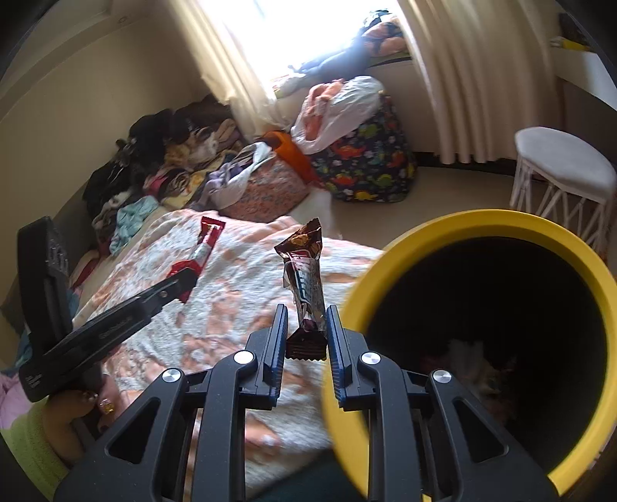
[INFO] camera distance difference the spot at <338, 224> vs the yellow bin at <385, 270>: 37.2 inches
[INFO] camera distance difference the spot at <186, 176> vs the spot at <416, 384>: 52.9 inches
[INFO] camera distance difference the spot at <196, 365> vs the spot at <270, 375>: 5.8 inches
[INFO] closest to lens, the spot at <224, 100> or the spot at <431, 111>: the spot at <431, 111>
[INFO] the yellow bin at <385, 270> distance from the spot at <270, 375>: 6.0 inches
